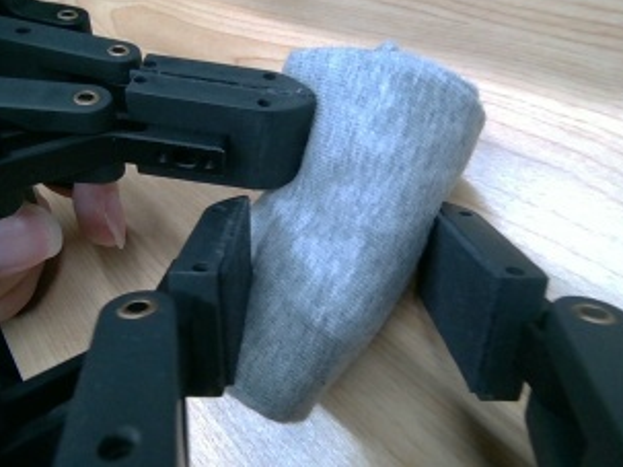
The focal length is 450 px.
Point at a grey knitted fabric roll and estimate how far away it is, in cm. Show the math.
Pixel: (340, 225)
Endpoints: (253, 406), (402, 52)
Span in the image = √((402 - 253)² + (406 - 52)²) = 384 px
Real span ≈ 7.2 cm
Depth = focal length × real span / span in the image = 450 × 7.2 / 384 = 8.4 cm
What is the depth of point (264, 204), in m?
0.100
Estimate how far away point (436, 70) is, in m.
0.080
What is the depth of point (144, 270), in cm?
15.0
